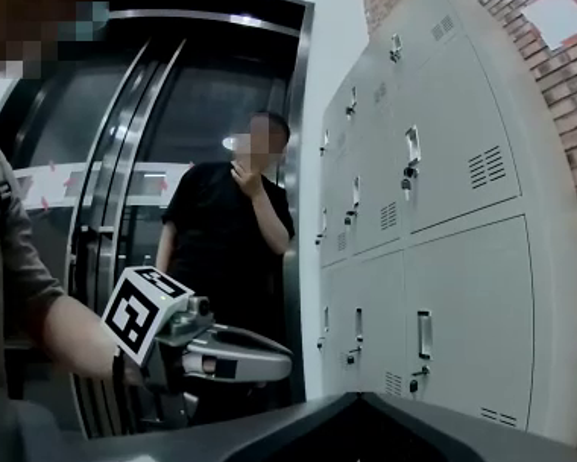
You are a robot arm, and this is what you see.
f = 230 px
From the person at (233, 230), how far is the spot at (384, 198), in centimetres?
about 56.5 cm
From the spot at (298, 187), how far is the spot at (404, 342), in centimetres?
about 87.1 cm
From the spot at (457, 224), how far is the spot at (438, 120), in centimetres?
about 24.8 cm
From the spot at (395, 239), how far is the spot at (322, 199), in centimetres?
about 59.4 cm
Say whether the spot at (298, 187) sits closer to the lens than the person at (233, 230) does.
no
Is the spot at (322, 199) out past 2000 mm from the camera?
no
